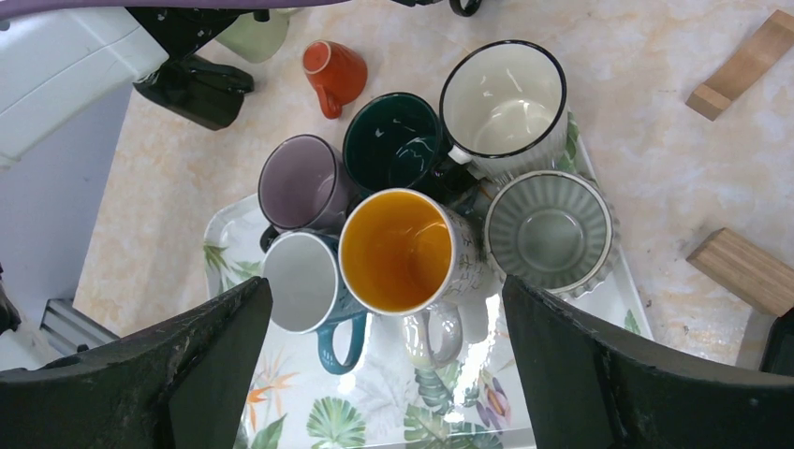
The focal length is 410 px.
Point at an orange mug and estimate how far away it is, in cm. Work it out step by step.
Position in the image: (334, 65)
Edges: (322, 40), (350, 102)
Apparent size = √((350 - 322)² + (102 - 40)²) = 68 px
Actual size ≈ 6.9 cm
Depth = focal length · actual size / apparent size = 410 · 6.9 / 68 = 41.6 cm
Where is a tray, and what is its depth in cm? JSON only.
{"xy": [389, 406], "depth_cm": 39.2}
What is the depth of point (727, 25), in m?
0.320
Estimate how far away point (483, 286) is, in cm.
36.8
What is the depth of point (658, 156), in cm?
32.9
